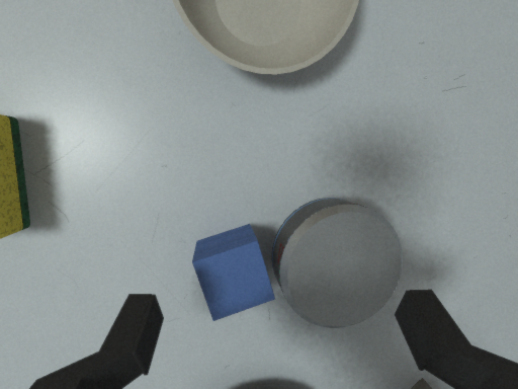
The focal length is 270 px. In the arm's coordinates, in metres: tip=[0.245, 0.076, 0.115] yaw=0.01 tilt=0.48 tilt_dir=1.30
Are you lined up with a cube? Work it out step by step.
Cube: pixel (232, 271)
Going straight down, the gripper lands at: (265, 269)
Gap right in the picture ≈ -0.019 m
Gap up in the picture ≈ 0.000 m
Picture right, in the arm's axes = (cos(yaw), sin(yaw)) = (cos(0.01), sin(0.01)) = (1.000, 0.010)
Picture up, in the arm's axes = (-sin(yaw), cos(yaw)) = (-0.010, 1.000)
Move = gap right * picture right + gap up * picture up = -0.019 * (1.000, 0.010) + 0.000 * (-0.010, 1.000) = (-0.019, 0.000) m
Target = tip + move = (0.245, 0.076) + (-0.019, 0.000) = (0.226, 0.076) m
Distance to move = sqrt((-0.019)^2 + 0.000^2) = 0.019 m
Lined up (within 0.02 m)? 0.019 < 0.02, so yes
